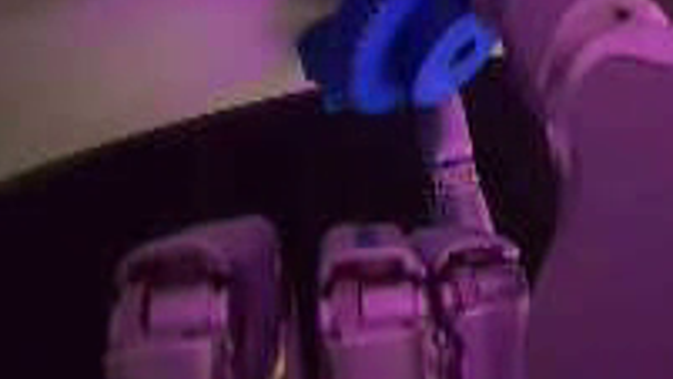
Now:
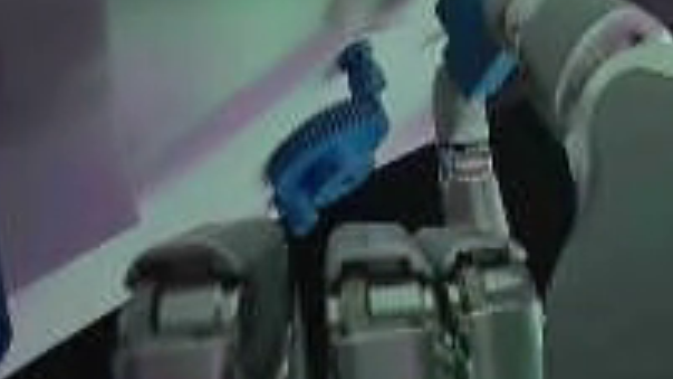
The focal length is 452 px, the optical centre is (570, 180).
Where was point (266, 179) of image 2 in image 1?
out of view
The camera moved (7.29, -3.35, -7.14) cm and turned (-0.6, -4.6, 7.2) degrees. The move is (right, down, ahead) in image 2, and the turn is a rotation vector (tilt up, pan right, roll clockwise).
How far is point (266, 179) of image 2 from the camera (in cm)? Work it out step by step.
Same point in image 1: out of view, so can't triangulate
Depth ≈ 18.5 cm
